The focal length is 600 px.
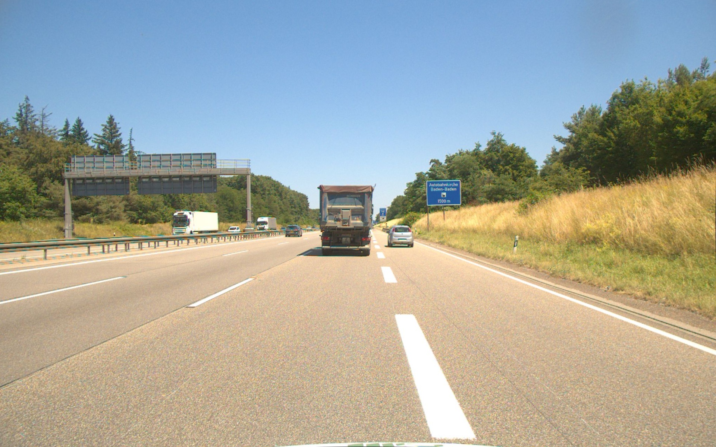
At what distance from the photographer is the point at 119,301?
11.9m

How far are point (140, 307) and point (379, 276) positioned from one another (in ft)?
27.6

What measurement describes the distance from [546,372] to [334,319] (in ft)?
13.8

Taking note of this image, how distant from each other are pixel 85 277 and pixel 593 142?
171ft

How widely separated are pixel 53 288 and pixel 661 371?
13096mm

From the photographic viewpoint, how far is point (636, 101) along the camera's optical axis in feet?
186

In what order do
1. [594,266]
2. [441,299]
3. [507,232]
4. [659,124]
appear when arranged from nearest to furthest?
1. [441,299]
2. [594,266]
3. [507,232]
4. [659,124]

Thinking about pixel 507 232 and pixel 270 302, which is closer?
pixel 270 302

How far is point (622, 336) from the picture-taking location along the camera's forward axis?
847 centimetres

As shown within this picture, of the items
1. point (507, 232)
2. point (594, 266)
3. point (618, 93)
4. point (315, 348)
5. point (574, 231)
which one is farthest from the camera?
point (618, 93)

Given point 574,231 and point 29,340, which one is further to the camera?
point 574,231

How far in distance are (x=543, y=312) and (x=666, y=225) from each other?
7869mm

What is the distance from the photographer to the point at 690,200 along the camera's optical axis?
16764mm

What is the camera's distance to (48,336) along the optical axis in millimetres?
8110

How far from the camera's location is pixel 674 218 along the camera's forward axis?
1589 centimetres

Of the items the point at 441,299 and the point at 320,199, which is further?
the point at 320,199

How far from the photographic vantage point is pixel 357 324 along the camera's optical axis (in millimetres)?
9430

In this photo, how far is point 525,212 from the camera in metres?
34.3

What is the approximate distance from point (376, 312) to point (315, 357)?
3.84m

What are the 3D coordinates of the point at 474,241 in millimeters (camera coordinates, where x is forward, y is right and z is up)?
(38917, 7159, -1320)

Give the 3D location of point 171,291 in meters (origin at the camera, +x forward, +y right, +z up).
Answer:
(13.84, -4.42, -1.56)

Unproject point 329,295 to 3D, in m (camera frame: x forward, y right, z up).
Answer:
(13.18, -0.75, -1.57)

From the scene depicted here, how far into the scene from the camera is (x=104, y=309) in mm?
10843
